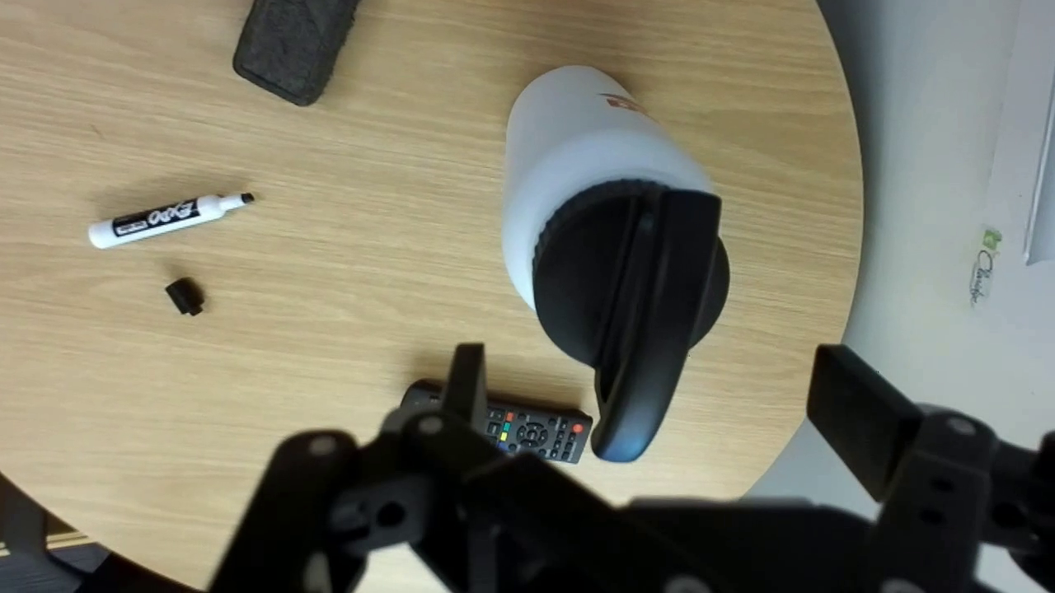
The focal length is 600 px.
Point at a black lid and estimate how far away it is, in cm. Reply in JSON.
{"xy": [616, 241], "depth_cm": 20.0}
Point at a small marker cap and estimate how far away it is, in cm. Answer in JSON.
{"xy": [185, 293], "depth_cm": 46.1}
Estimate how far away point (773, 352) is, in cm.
51.8
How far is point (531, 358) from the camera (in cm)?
51.5
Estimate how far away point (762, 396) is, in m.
0.539
